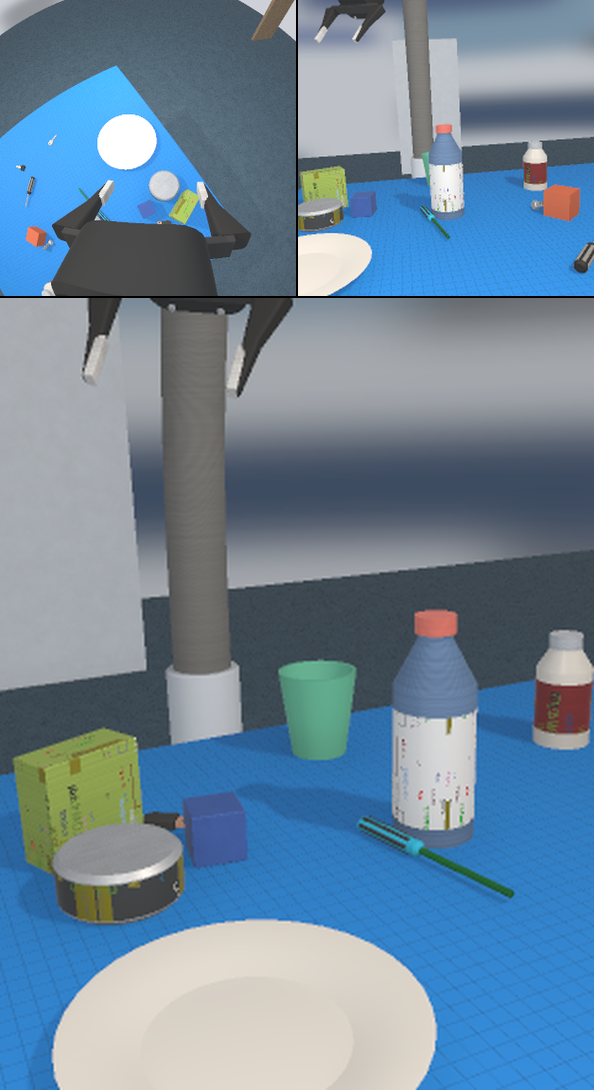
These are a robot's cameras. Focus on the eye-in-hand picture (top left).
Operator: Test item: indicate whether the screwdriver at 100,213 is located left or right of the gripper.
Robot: Left, I think.
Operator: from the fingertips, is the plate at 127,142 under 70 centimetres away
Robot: Yep
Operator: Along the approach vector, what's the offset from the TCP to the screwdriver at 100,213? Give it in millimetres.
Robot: 205 millimetres.
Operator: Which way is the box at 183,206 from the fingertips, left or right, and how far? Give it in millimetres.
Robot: Around 49 millimetres to the right.
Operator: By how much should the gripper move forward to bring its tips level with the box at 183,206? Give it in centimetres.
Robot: 18.9 centimetres along the approach axis.
